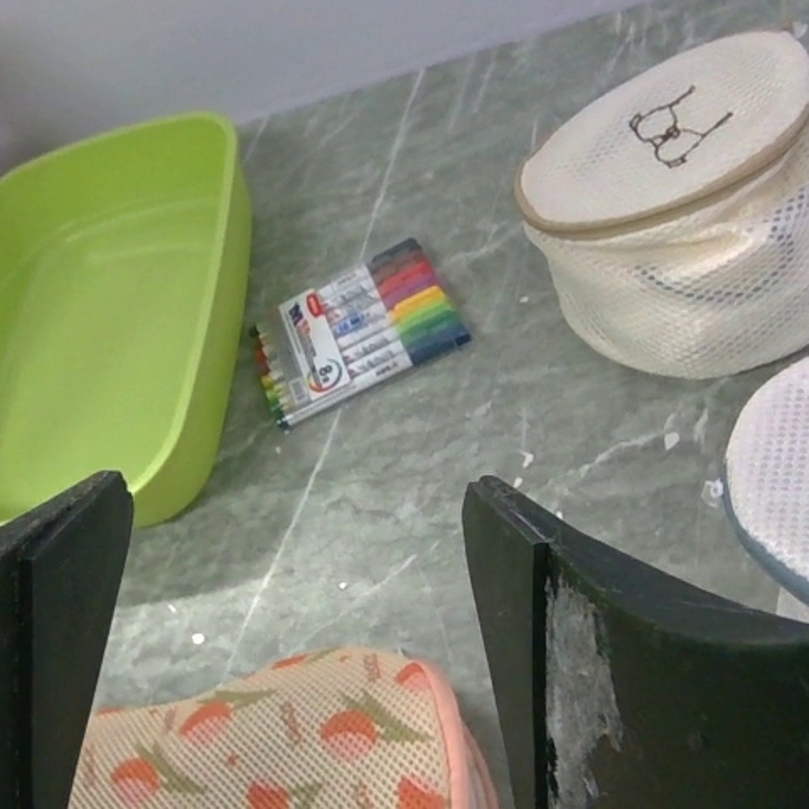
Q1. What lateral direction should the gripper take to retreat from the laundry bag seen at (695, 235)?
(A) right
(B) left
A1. (B) left

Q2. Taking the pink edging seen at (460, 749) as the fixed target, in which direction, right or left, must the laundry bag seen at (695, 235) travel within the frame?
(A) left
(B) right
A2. (A) left

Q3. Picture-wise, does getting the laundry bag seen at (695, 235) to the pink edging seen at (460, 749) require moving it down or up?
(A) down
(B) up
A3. (A) down

